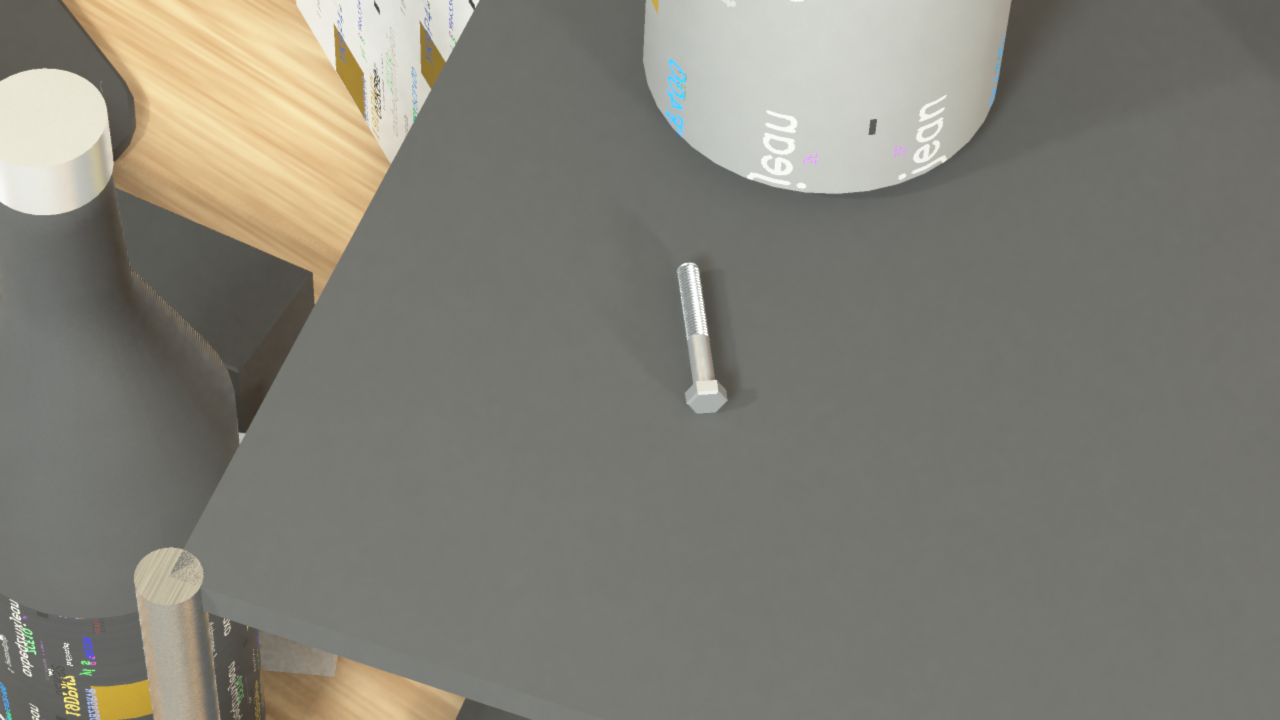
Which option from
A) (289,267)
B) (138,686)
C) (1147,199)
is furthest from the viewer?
(289,267)

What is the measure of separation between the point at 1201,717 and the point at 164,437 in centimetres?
28.3

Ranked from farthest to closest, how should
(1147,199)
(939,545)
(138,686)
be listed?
(138,686) → (1147,199) → (939,545)

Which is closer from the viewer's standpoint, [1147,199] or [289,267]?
[1147,199]

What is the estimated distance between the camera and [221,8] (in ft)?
4.133

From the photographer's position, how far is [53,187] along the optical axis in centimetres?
82.7

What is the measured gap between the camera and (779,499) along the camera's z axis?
0.774 m

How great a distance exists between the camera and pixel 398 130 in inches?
47.01

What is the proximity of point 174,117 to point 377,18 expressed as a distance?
0.098 meters

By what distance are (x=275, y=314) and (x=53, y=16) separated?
20.0 centimetres

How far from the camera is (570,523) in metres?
0.769

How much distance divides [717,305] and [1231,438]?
11.7 cm

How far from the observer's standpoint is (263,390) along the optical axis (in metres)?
1.109

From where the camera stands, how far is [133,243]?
1112 mm

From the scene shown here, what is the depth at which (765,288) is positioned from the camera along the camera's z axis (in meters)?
0.809

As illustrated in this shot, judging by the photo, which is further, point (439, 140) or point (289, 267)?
point (289, 267)

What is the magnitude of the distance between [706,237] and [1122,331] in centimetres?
9.6

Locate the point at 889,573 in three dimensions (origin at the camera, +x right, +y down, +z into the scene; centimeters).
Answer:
(5.3, 4.5, 76.4)

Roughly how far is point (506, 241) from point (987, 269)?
0.356 ft

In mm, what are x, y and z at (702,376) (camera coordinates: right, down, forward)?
(14, 4, 786)

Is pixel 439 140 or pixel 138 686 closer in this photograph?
pixel 439 140

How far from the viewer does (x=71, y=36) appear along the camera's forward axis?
48.67 inches

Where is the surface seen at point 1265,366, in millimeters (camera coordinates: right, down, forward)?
(138, 1, 800)
